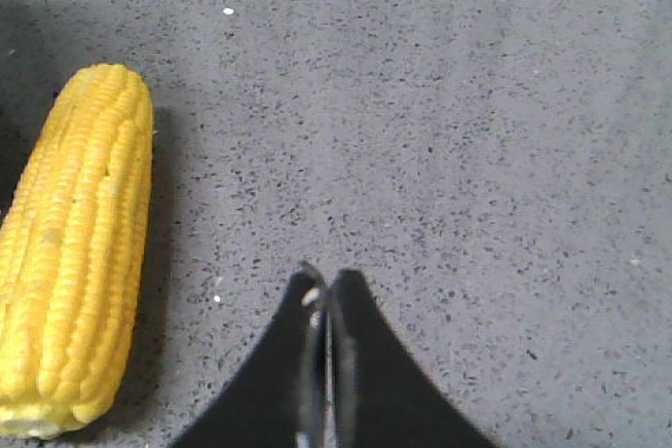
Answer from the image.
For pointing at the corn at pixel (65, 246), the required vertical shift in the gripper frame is down.
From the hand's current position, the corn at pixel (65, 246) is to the left.
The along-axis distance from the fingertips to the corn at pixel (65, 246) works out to 4.0 inches.
